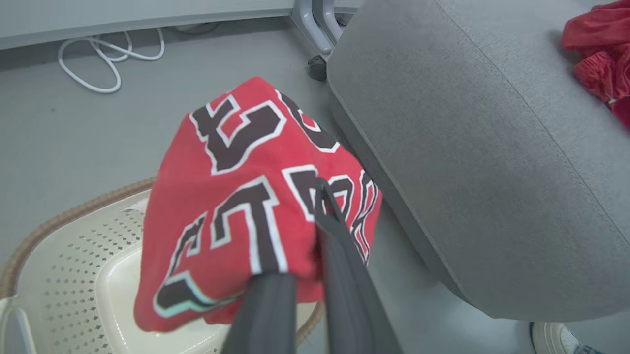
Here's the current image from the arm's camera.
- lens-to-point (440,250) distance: 39.3 centimeters
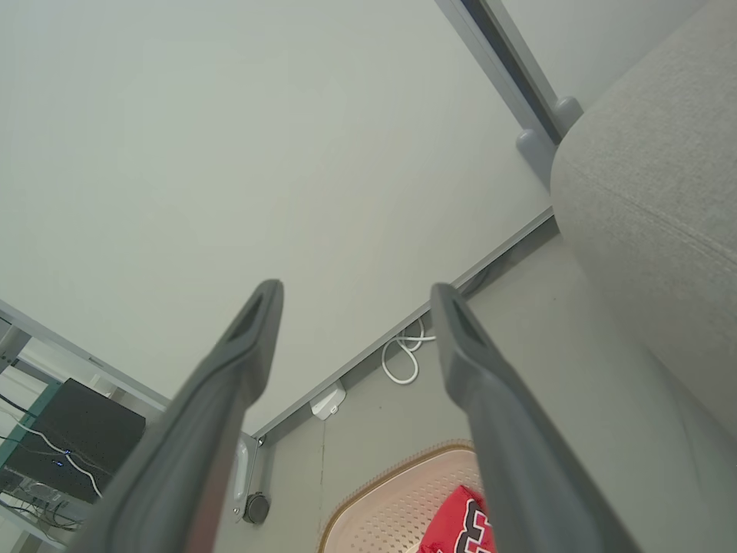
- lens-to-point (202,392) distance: 7.0 centimeters
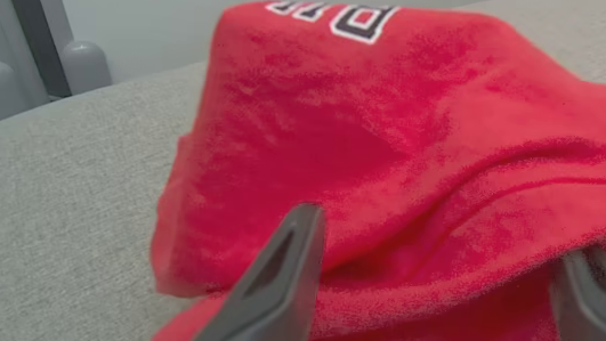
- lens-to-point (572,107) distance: 11.3 centimeters
